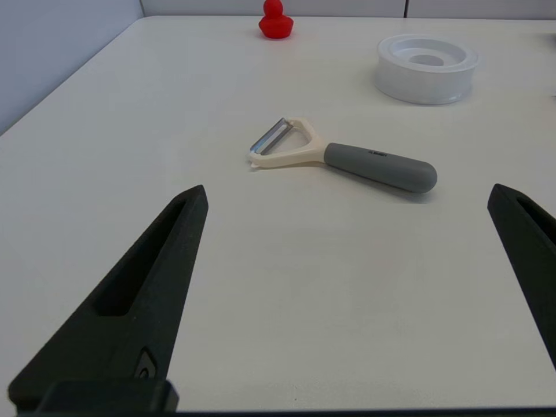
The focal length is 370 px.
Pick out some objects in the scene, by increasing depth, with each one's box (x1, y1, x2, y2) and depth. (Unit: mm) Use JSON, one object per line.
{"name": "gray handled peeler", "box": [249, 118, 437, 193], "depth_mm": 263}
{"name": "white tape roll", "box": [375, 35, 479, 104], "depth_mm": 352}
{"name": "red toy figure", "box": [259, 0, 294, 39], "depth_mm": 491}

